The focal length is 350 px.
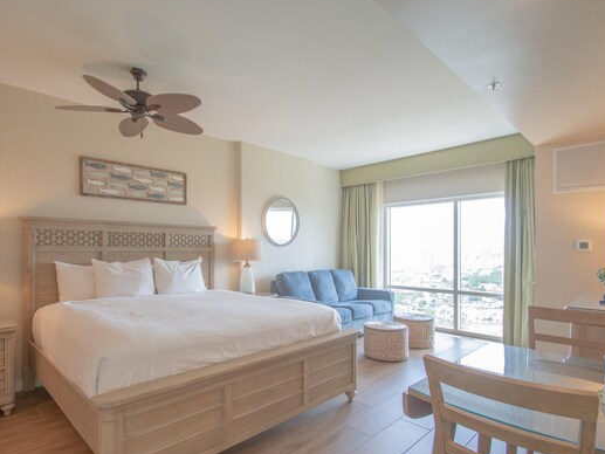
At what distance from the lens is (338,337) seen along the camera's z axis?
284 centimetres

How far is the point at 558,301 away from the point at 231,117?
4.07 m

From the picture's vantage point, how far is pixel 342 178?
6.64m

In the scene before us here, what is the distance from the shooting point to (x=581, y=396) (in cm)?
91

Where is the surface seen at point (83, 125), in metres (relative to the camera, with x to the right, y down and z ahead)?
(-2.25, -1.04, 3.51)

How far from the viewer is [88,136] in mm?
3537

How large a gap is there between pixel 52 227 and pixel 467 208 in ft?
17.3

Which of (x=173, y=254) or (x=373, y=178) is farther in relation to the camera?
(x=373, y=178)

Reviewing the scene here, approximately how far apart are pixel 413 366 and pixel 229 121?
134 inches

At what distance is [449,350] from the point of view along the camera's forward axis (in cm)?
449

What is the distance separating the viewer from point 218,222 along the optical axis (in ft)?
15.4

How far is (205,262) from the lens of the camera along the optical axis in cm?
439

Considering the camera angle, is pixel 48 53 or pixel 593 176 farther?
pixel 593 176

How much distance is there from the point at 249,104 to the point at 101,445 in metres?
3.04

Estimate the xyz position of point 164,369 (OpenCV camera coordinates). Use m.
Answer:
(-0.76, 0.78, 1.89)

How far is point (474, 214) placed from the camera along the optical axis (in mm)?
5329

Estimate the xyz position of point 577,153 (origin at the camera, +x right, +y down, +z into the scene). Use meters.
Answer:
(2.84, -0.76, 3.89)

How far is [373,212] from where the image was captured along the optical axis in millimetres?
6161

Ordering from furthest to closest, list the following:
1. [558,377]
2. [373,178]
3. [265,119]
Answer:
1. [373,178]
2. [265,119]
3. [558,377]

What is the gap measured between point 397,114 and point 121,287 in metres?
3.31

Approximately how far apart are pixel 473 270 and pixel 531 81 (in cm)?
335

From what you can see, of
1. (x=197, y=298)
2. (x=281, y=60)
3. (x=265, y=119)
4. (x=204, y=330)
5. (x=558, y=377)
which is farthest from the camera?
(x=265, y=119)

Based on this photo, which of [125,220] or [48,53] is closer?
[48,53]
